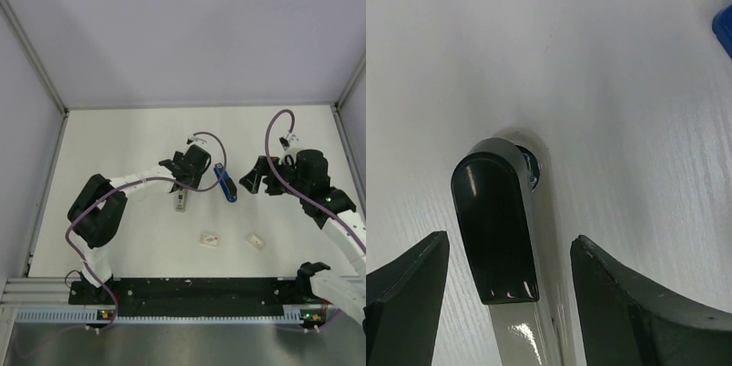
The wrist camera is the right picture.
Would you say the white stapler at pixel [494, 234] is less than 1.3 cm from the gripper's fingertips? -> nope
